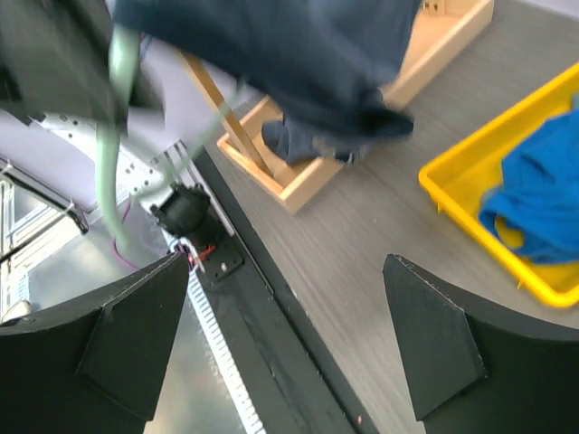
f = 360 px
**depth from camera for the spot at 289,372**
approx. 0.503 m

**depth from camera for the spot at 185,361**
approx. 0.569 m

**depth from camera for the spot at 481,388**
approx. 0.073 m

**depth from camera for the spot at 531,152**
approx. 0.445 m

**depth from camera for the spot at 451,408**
approx. 0.086 m

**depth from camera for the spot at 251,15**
approx. 0.132 m

